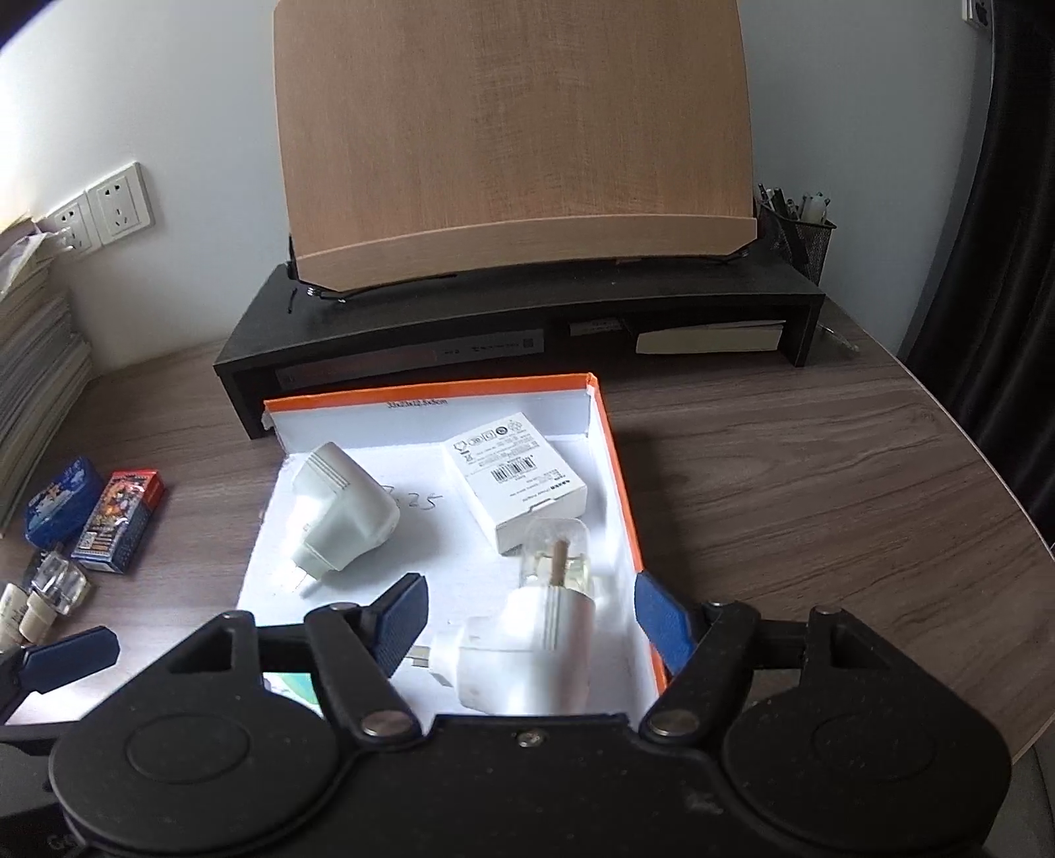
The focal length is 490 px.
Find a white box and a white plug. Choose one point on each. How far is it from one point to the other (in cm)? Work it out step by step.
White box: pixel (515, 478), depth ≈ 27.9 cm
White plug: pixel (339, 519), depth ≈ 24.5 cm
Gap across the image ≈ 9.4 cm
Depth gap = 27.9 − 24.5 = 3.4 cm
Distance = √(gap across the image² + depth gap²) = √(9.4² + 3.4²) = 10.0 cm
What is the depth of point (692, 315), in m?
0.376
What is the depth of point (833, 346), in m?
0.426
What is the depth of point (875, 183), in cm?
47.4
